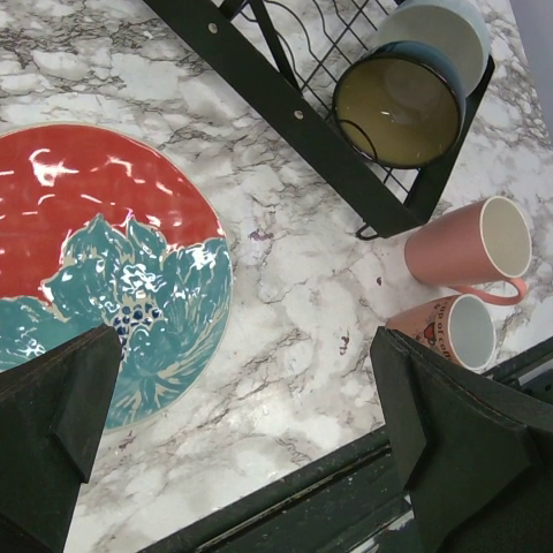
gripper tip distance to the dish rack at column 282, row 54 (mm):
282
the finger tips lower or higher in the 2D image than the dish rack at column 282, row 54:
lower
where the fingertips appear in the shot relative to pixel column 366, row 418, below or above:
above
